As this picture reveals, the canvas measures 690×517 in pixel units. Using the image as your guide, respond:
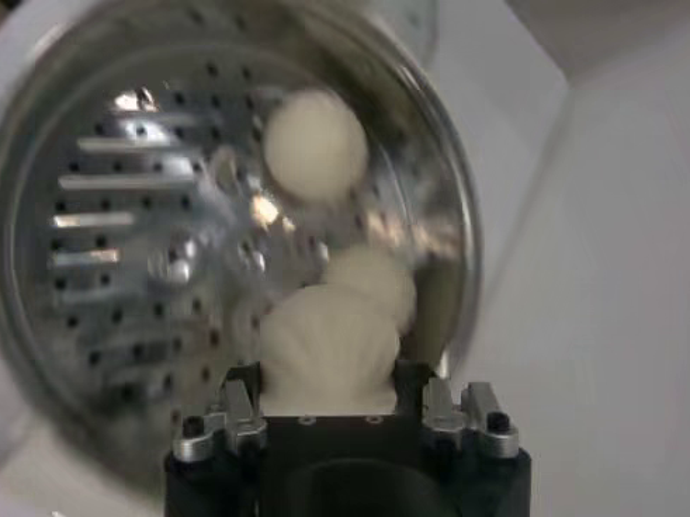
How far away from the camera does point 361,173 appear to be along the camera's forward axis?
1.128ft

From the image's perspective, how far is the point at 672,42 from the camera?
66.8 centimetres

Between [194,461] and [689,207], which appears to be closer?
[194,461]

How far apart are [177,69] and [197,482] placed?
27.3cm

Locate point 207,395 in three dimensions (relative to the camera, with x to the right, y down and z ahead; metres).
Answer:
(-0.092, 0.092, 0.301)

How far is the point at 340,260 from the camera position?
33.9 cm

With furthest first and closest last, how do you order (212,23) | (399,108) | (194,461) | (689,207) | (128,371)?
(689,207) → (399,108) → (212,23) → (128,371) → (194,461)

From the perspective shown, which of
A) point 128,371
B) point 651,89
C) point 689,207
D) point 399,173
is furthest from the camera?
point 651,89

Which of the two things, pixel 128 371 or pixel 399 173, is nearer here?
pixel 128 371

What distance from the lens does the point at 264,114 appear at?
0.341 meters

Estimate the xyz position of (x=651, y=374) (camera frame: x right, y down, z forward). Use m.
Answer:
(0.280, 0.107, 0.442)

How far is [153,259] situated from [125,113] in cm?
9.6

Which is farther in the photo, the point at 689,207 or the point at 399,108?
the point at 689,207

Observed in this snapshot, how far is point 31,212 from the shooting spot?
25.3cm

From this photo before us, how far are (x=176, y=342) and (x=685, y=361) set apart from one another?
17.06 inches

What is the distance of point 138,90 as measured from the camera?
0.295 metres

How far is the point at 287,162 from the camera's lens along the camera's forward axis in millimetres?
315

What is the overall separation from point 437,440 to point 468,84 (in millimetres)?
603

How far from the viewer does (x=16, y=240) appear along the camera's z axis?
0.246 meters

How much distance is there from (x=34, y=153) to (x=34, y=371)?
0.408 ft

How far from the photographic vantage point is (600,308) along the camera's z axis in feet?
1.701

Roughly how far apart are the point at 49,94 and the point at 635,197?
0.599m

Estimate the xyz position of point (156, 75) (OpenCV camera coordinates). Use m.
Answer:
(-0.126, -0.123, 0.301)
